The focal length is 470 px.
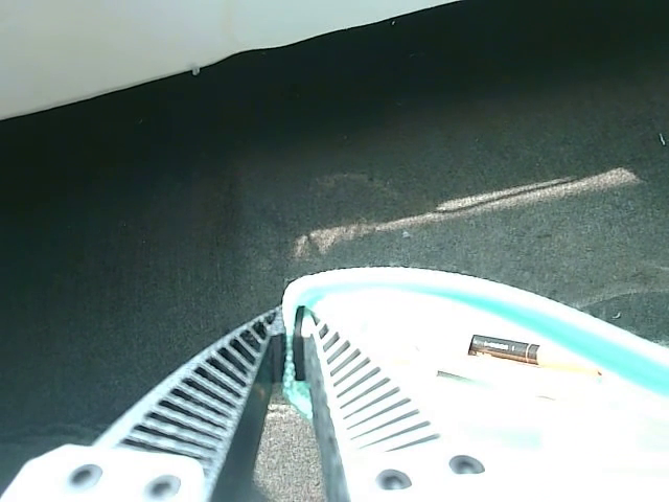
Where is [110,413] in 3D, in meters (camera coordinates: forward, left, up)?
(0.322, 0.153, -0.109)

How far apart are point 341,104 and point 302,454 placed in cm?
24.2

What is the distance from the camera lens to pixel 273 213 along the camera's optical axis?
0.337 m

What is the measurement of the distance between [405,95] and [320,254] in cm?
13.1

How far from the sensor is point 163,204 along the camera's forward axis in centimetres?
35.5

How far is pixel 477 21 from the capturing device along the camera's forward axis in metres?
0.345

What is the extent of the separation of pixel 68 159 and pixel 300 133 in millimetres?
191

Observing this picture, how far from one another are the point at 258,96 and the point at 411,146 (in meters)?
0.125

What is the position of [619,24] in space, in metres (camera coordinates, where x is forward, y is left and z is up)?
(0.325, -0.196, 0.157)

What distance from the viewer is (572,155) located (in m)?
0.309

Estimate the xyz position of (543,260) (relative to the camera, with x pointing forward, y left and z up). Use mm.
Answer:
(295, -129, -5)

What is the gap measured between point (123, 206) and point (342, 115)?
0.179 m

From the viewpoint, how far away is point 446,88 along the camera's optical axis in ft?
1.104

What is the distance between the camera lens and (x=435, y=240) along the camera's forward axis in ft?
1.018

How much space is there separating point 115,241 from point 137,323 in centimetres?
6.7

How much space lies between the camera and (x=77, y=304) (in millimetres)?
347

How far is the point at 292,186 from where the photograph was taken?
0.339 m

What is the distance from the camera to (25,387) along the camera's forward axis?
33.7 cm
